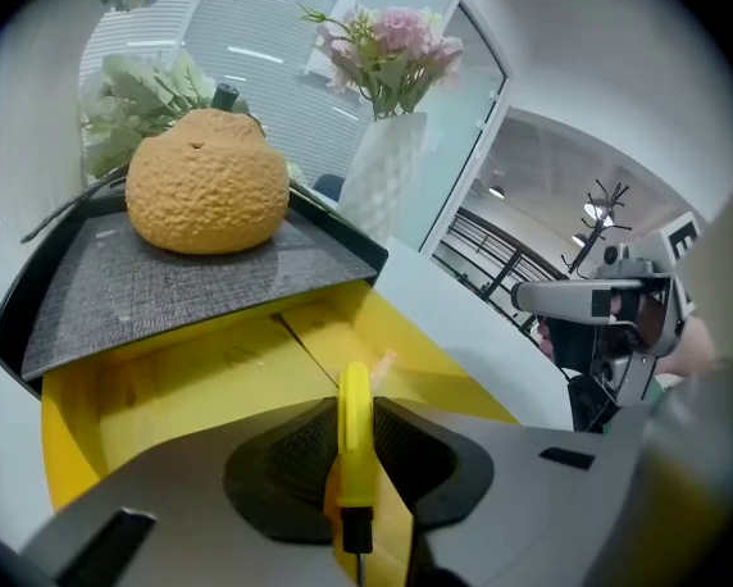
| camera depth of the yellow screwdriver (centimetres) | 10 |
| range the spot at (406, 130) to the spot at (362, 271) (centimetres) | 14 |
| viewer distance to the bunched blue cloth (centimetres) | no bunched blue cloth in this image |
